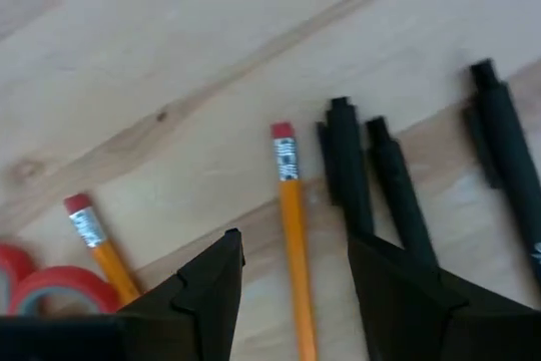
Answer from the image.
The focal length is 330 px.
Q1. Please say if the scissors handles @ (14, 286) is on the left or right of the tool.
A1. Left

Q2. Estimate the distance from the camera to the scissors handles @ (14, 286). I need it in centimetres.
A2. 11.1 cm

